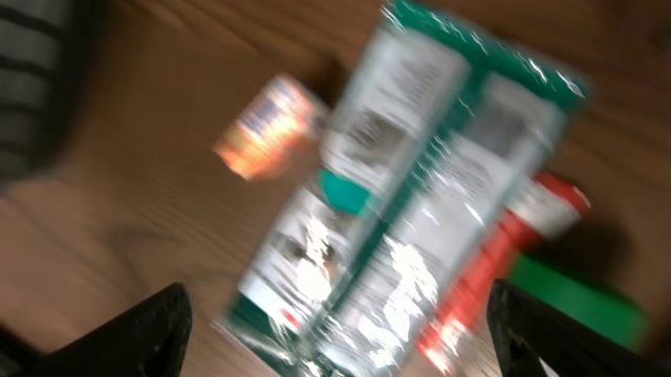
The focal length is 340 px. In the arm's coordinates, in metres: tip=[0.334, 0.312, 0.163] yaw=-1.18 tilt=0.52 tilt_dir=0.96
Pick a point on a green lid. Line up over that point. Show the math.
Green lid: at (585, 302)
Spot straight below the gripper: (397, 236)
Error right in the picture ~ 0.102 m
Error up in the picture ~ -0.025 m
Picture right, in the arm's axes = (cos(yaw), sin(yaw)) = (cos(-1.18), sin(-1.18)) = (0.381, -0.925)
Picture up, in the arm's axes = (-sin(yaw), cos(yaw)) = (0.925, 0.381)
Move = error right * picture right + error up * picture up = 0.102 * (0.381, -0.925) + (-0.025) * (0.925, 0.381) = (0.016, -0.104) m
Goal = tip + move = (0.334, 0.312) + (0.016, -0.104) = (0.350, 0.208) m
Length of the move = sqrt(0.016**2 + (-0.104)**2) = 0.105 m
Lined up to begin with (within 0.02 m)? 0.105 >= 0.02, so no
